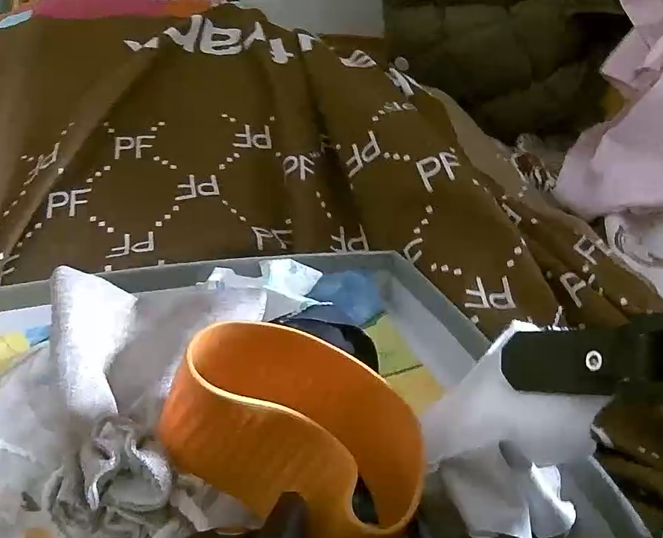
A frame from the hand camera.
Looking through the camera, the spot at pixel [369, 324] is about 33.7 cm away.
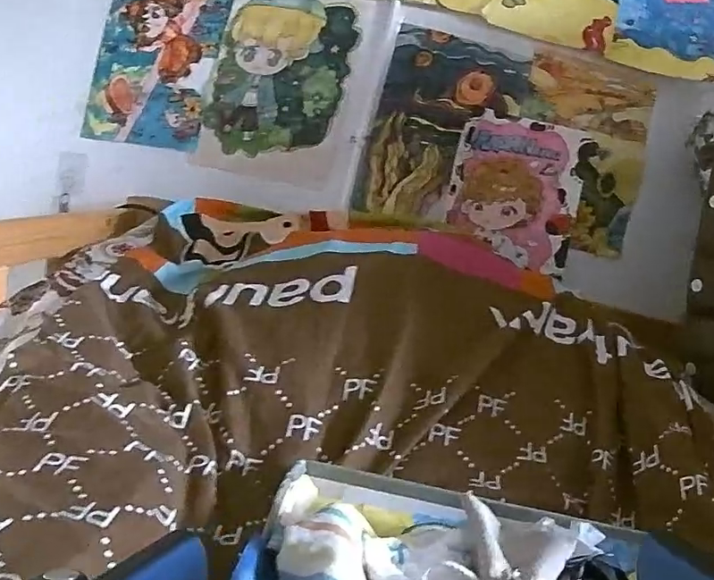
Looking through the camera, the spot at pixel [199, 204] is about 110.4 cm away.
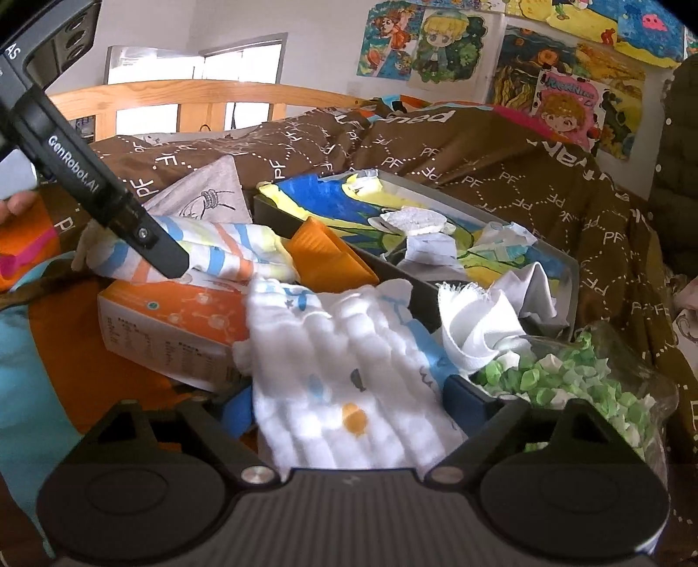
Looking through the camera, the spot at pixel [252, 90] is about 61.7 cm away.
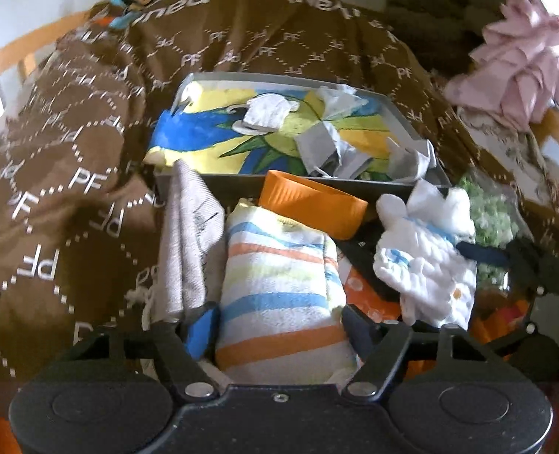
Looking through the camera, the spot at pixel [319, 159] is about 30.5 cm away.
